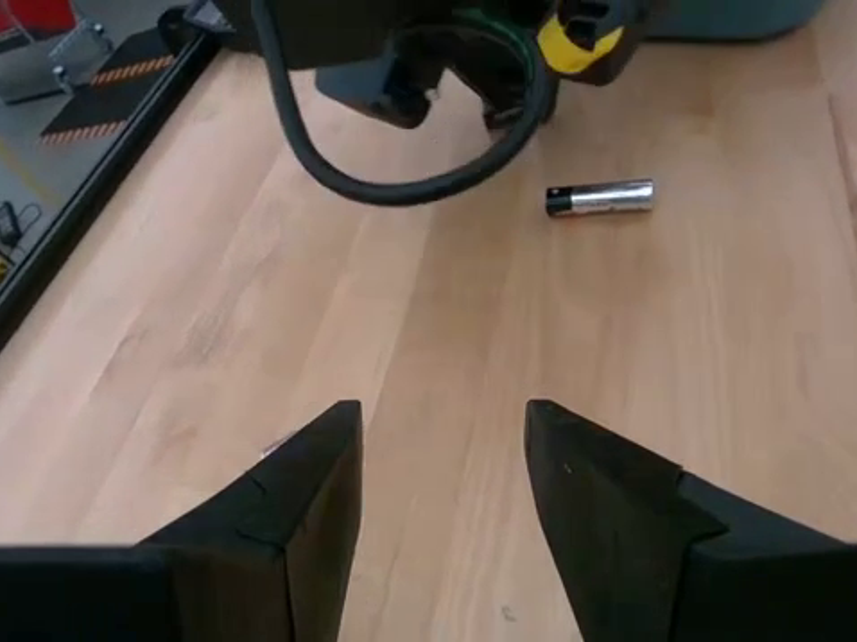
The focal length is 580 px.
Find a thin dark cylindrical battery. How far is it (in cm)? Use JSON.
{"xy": [619, 196], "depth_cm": 27.1}
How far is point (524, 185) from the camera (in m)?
0.312
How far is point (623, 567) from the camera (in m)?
0.072
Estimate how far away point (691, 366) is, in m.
0.221
